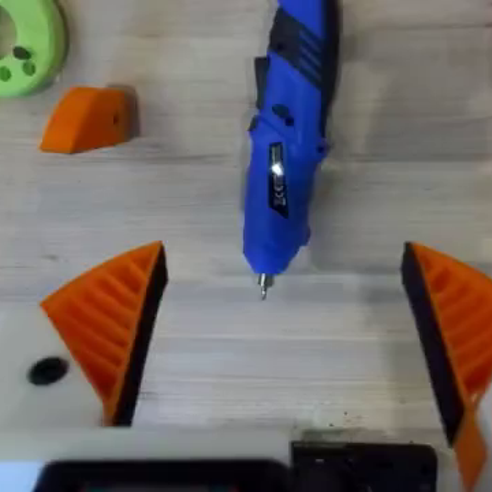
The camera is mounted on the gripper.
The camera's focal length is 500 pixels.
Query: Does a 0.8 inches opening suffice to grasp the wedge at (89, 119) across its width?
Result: Nope.
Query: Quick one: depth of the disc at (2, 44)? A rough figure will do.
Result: About 14 inches.
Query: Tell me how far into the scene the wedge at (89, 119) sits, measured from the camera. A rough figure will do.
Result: About 12 inches.
